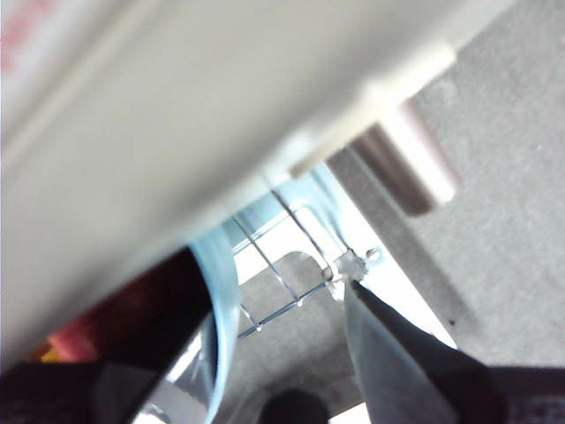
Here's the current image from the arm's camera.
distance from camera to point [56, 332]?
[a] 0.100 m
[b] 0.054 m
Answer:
[a] 0.100 m
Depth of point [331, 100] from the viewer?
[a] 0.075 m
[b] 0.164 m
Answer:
[a] 0.075 m
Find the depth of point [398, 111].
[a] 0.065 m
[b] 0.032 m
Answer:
[a] 0.065 m
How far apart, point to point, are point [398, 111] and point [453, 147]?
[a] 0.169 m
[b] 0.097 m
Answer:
[a] 0.169 m
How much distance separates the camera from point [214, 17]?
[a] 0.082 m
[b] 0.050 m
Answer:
[a] 0.082 m
